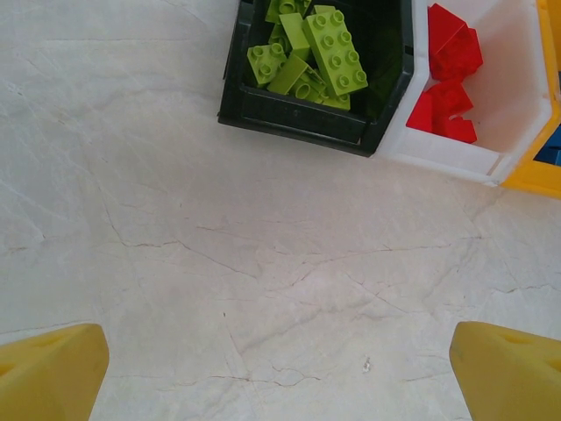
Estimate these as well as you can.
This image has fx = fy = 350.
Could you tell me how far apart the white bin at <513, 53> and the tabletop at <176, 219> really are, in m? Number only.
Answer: 0.31
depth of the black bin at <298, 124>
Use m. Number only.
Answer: 0.24
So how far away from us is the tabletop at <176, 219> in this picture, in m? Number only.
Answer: 0.24
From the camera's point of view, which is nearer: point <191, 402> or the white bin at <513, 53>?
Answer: point <191, 402>
